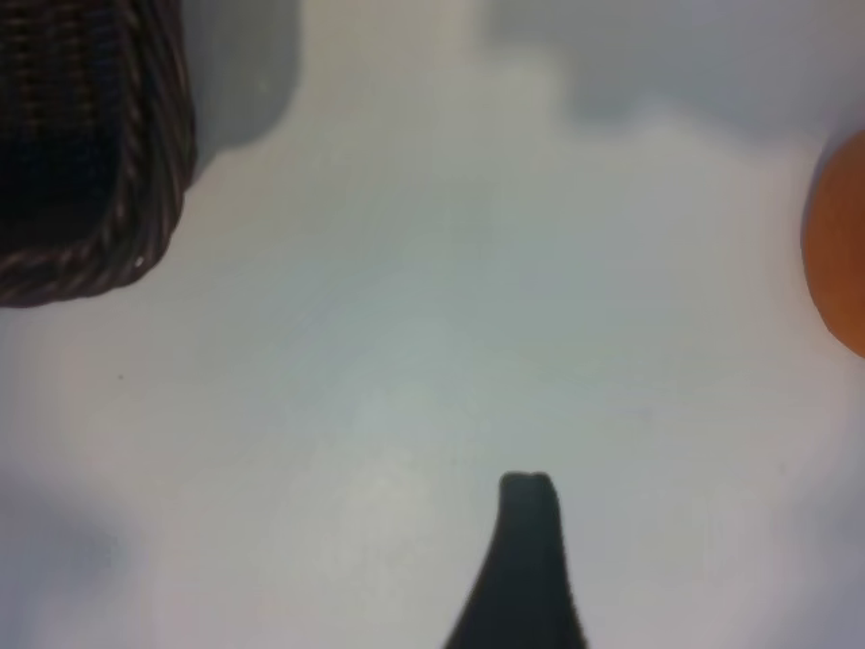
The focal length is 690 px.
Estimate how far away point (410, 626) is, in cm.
23.6
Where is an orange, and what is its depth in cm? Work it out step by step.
Position in the image: (841, 257)
Opposite edges: (832, 137), (832, 334)
Span in pixels = 334 − 137 = 197 px
True span ≈ 6.2 cm
Depth = focal length × true span / span in pixels = 690 × 6.2 / 197 = 21.7 cm
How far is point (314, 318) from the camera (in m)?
0.23
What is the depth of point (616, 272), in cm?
22.6
